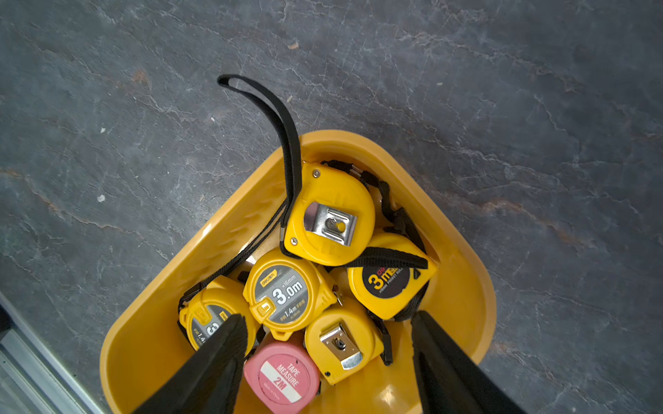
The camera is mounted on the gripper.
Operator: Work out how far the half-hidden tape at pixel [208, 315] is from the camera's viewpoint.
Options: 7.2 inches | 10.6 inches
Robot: 7.2 inches
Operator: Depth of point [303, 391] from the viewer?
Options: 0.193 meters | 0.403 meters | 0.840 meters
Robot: 0.193 meters
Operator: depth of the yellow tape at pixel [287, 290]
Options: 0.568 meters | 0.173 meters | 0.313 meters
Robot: 0.173 meters
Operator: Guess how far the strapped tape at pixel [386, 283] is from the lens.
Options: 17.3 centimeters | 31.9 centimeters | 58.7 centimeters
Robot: 17.3 centimeters
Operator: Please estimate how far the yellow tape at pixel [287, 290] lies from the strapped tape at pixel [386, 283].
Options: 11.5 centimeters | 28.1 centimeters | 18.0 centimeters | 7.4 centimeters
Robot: 7.4 centimeters
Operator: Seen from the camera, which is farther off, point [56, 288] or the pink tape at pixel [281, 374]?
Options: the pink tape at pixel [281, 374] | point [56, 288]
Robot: point [56, 288]
